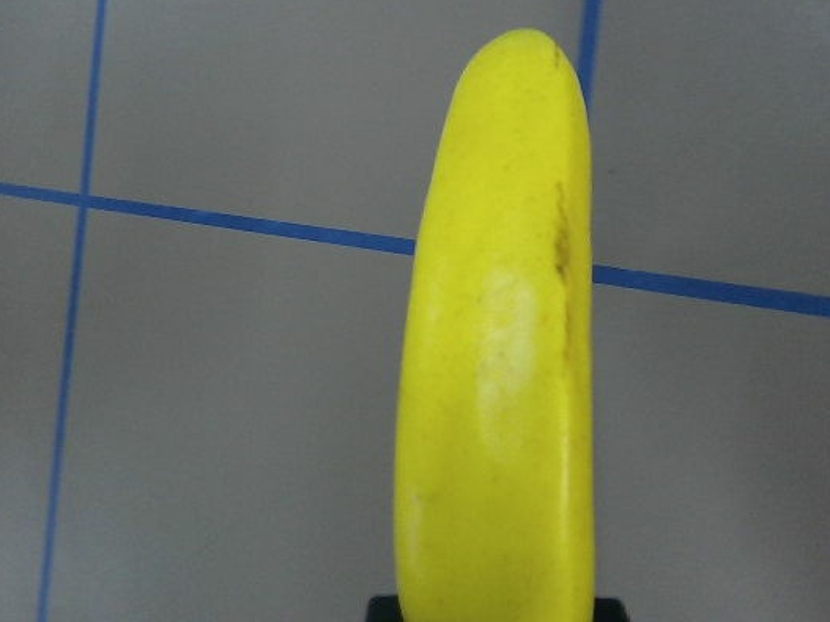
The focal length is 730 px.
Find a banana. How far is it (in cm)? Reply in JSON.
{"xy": [492, 499], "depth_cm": 13.0}
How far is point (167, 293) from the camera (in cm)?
54.3
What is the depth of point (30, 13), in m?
0.623
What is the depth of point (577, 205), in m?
0.159
